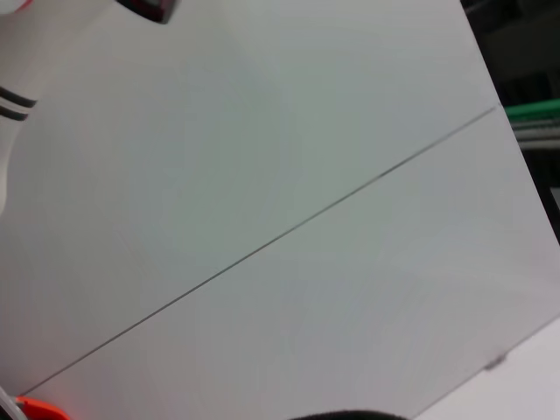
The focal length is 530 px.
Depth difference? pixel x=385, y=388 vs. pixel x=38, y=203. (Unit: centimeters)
15.6
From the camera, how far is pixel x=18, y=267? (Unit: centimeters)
73.4
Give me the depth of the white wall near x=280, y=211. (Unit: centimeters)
82.4
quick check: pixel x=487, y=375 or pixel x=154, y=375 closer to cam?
pixel x=154, y=375
